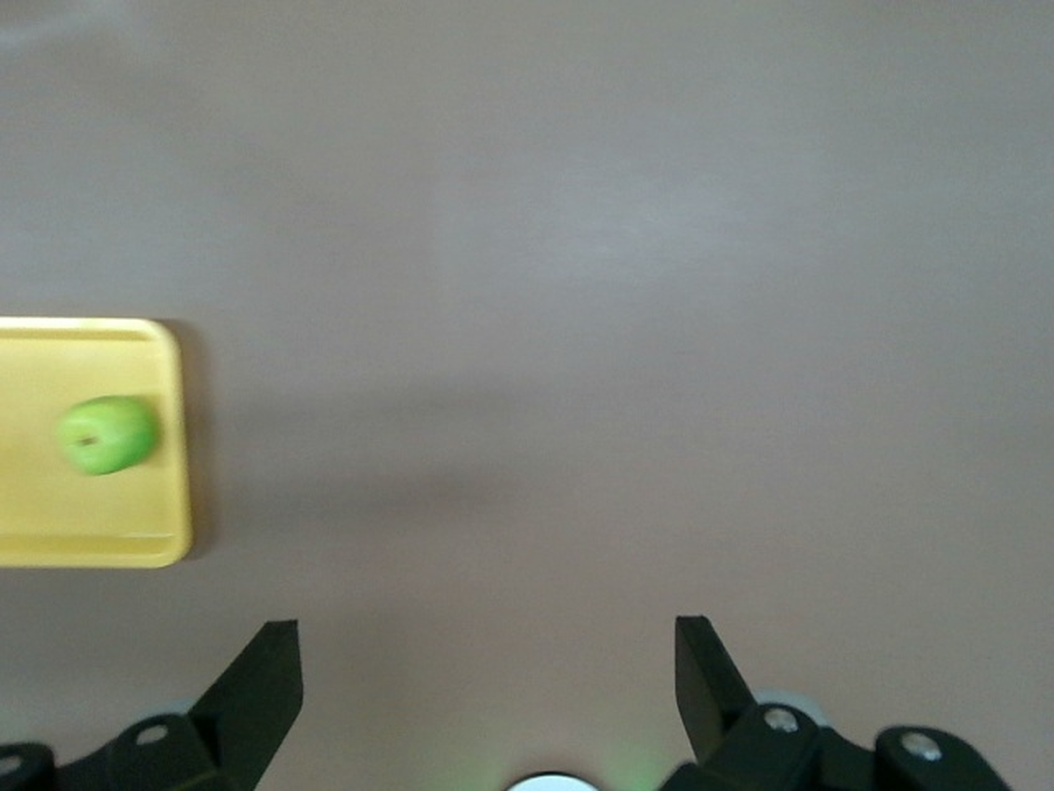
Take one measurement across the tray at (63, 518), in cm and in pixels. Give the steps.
Physical size ~ 26.5 cm
Opposite edges: (95, 318), (95, 566)
Size in pixels = 566 - 318 = 248 px
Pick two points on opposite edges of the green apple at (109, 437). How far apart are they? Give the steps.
Physical size ~ 7.1 cm
Opposite edges: (97, 399), (120, 468)
Size in pixels = sqrt((120 - 97)**2 + (468 - 399)**2) = 73 px
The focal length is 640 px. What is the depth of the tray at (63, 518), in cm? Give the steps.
Distance from the camera = focal length * physical size / size in pixels = 640 * 26.5 / 248 = 68.4 cm
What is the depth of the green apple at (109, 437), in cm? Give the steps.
Distance from the camera = focal length * physical size / size in pixels = 640 * 7.1 / 73 = 62.2 cm
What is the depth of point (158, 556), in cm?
67.3
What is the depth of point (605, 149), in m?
0.63
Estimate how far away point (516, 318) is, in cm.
66.0
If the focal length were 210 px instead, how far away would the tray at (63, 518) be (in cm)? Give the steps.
Distance from the camera = focal length * physical size / size in pixels = 210 * 26.5 / 248 = 22.4 cm
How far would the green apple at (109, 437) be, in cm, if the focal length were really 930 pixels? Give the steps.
Distance from the camera = focal length * physical size / size in pixels = 930 * 7.1 / 73 = 90.5 cm
